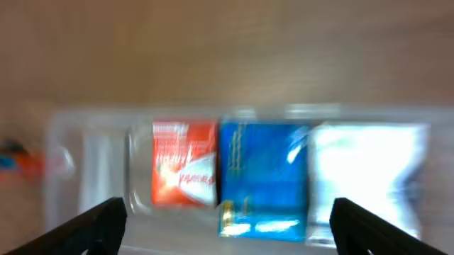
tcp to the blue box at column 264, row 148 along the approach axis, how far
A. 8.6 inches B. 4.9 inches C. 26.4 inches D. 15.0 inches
B
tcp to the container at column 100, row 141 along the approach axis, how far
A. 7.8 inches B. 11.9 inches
A
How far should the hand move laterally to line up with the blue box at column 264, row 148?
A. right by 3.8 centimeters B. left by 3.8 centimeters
A
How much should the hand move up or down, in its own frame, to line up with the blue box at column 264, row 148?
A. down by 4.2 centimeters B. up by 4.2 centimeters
A
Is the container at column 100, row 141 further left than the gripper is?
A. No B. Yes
B
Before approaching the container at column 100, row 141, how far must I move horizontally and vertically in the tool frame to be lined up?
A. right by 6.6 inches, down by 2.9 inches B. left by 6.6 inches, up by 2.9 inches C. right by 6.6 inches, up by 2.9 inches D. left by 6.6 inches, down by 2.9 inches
D
